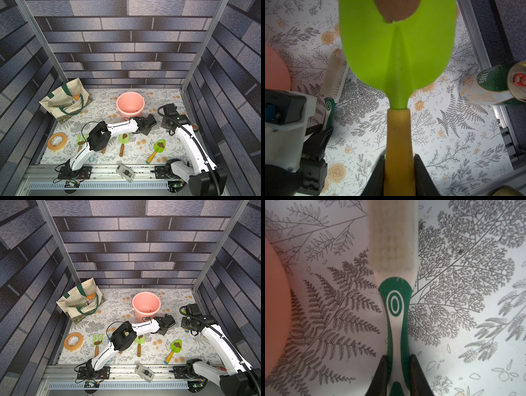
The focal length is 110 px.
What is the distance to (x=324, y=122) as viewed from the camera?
9.08 inches

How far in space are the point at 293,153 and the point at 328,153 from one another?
0.127 metres

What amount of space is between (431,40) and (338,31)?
0.265 m

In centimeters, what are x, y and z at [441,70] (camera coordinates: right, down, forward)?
(3.3, -1.8, 7.7)

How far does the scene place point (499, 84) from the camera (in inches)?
6.14

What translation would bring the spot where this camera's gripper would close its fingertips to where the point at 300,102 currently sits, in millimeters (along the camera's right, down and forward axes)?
(-116, -47, 39)

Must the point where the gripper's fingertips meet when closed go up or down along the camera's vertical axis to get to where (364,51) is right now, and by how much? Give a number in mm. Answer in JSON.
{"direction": "up", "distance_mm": 79}

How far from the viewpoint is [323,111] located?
25.3 centimetres

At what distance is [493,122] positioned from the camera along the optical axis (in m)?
0.257

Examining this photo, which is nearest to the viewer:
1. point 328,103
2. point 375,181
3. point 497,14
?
point 375,181

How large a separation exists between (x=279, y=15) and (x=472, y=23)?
0.456m

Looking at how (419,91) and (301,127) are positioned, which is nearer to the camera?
(301,127)

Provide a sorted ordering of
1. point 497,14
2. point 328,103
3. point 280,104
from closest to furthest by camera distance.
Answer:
1. point 280,104
2. point 328,103
3. point 497,14

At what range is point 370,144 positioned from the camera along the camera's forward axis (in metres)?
0.252

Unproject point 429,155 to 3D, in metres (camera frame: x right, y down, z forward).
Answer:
(0.080, 0.126, 0.253)

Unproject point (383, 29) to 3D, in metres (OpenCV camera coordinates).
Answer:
(-0.007, -0.039, 0.067)

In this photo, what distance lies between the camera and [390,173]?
0.065 metres

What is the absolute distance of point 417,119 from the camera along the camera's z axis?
25.5cm

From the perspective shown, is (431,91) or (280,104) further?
(431,91)

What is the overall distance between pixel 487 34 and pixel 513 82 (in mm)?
213

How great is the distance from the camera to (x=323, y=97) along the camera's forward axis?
25.3 cm

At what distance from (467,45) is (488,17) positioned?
0.097 meters

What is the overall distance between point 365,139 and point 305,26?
0.907 feet

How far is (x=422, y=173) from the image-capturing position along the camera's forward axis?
0.070m

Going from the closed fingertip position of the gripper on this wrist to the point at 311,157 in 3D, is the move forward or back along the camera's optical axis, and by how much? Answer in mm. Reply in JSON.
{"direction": "forward", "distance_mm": 61}

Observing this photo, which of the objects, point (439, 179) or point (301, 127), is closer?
point (301, 127)

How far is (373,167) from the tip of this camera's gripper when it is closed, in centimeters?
19.1
